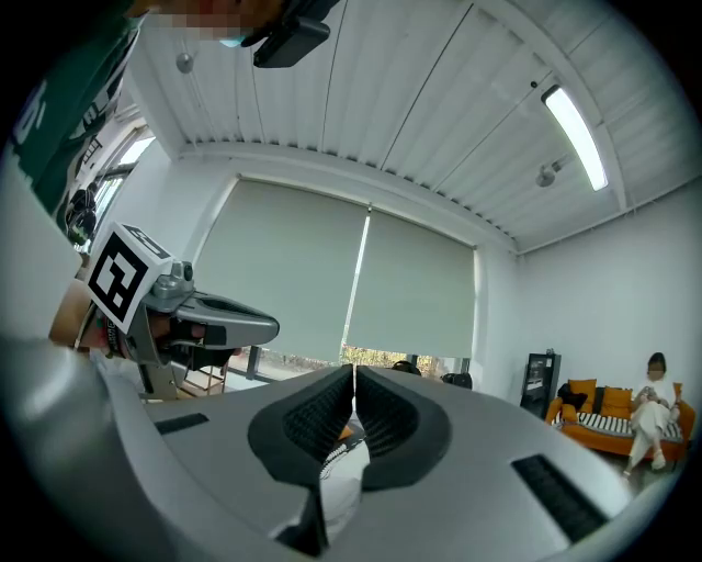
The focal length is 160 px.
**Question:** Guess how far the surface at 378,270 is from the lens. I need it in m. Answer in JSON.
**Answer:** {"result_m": 1.91}

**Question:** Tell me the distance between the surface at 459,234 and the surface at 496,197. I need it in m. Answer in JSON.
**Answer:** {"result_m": 0.77}

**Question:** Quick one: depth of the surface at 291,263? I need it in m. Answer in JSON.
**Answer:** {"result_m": 1.72}

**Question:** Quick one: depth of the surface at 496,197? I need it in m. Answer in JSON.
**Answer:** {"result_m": 1.73}

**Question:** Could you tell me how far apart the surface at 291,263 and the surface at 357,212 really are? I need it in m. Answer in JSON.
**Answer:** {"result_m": 1.04}

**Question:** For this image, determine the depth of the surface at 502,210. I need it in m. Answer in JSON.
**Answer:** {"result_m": 1.89}

